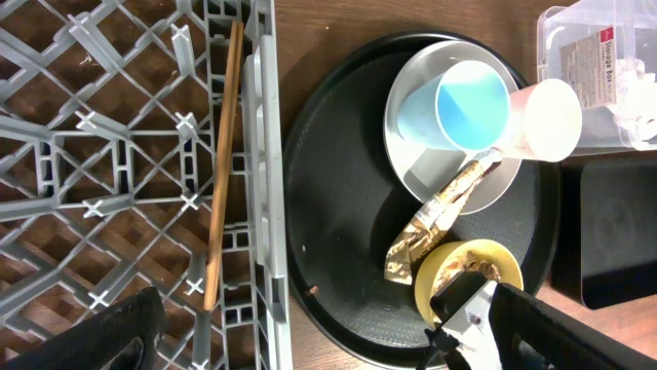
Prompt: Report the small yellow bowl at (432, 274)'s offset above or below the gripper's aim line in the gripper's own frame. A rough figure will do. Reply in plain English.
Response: The up/down move of the end effector in its own frame that lines it up with the small yellow bowl at (432, 274) is 16 cm down.

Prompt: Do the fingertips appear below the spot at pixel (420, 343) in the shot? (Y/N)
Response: N.

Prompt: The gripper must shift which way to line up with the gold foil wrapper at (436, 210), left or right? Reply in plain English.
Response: To center on the gold foil wrapper at (436, 210), the arm must translate right.

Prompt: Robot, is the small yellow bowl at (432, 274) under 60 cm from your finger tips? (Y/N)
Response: Y.

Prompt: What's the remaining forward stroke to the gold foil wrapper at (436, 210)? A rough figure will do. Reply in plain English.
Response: In the gripper's forward direction, the gap from the tips to the gold foil wrapper at (436, 210) measures 22 cm.

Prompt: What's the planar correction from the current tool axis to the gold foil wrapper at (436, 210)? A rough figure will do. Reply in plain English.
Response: The in-plane displacement from the gripper axis to the gold foil wrapper at (436, 210) amounts to 11 cm right and 10 cm down.

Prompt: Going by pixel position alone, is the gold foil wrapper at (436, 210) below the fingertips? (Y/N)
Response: N.

